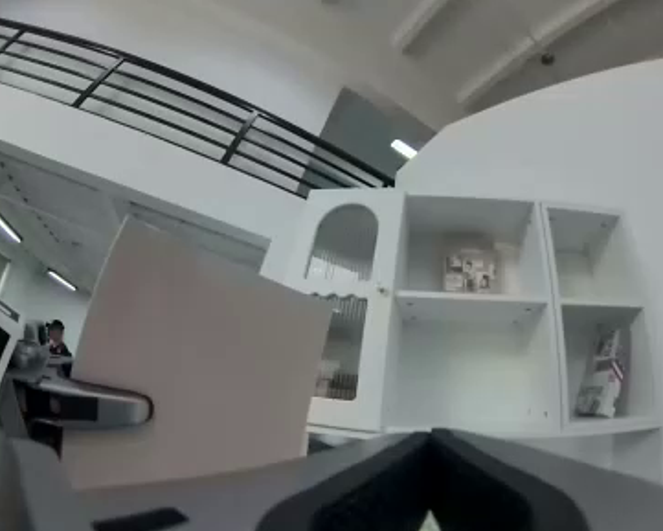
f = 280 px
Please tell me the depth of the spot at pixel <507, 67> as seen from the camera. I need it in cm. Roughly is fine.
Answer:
324 cm
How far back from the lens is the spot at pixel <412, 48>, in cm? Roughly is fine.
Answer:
377 cm
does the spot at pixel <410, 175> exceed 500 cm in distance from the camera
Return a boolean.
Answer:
false
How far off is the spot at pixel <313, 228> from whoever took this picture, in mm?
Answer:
820 mm
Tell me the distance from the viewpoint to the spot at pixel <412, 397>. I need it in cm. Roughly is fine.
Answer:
74 cm
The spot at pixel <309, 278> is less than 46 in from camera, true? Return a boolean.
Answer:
true
